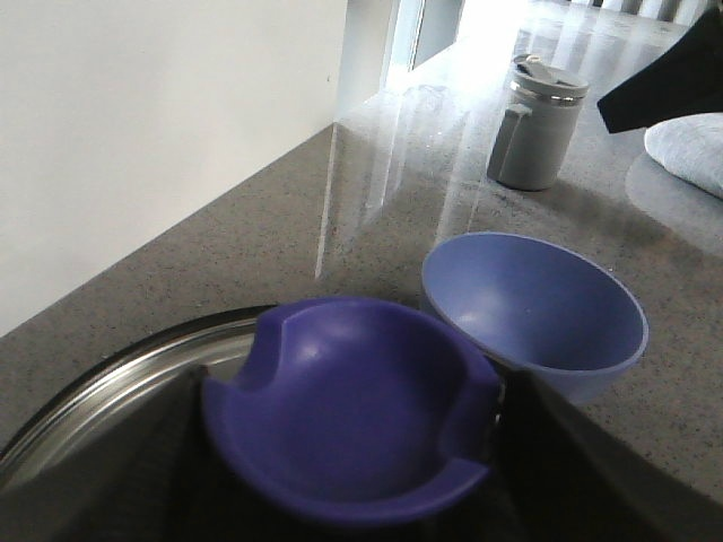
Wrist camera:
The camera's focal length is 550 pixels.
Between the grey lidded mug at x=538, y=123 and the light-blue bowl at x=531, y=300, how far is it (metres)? My estimate is 0.252 m.
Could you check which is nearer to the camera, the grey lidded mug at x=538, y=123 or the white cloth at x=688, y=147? The closer one is the grey lidded mug.
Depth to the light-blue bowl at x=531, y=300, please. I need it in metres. About 0.443 m.
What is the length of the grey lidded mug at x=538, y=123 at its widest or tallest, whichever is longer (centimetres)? I'd guess 14.3 cm.
